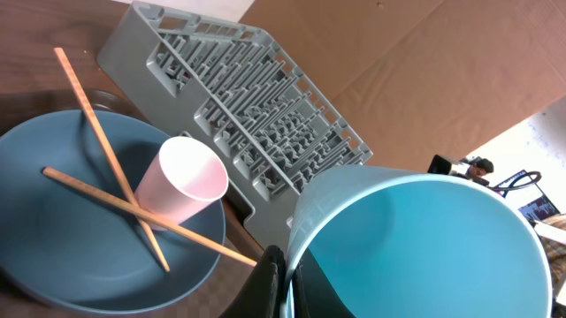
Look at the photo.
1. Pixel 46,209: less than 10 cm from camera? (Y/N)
N.
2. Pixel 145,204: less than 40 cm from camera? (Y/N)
Y.
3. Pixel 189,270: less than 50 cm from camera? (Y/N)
Y.
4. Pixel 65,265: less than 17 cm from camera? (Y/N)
N.
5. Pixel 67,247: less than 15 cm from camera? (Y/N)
N.
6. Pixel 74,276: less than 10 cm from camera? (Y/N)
N.
